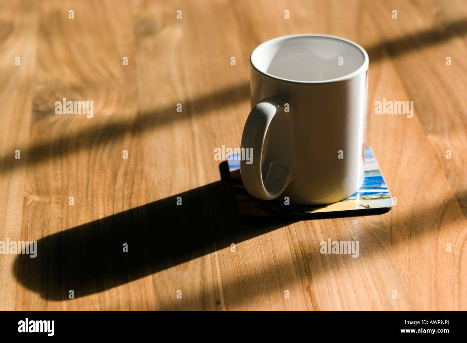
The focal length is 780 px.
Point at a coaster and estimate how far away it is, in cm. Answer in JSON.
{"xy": [347, 206], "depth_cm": 54.8}
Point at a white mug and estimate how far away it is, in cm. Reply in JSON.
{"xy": [306, 120], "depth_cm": 52.1}
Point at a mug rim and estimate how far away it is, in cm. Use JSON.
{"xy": [313, 82], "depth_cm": 50.8}
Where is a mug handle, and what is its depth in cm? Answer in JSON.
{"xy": [257, 144], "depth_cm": 50.8}
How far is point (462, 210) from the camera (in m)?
0.547
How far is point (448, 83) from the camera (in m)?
0.707
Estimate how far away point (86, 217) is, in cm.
55.7
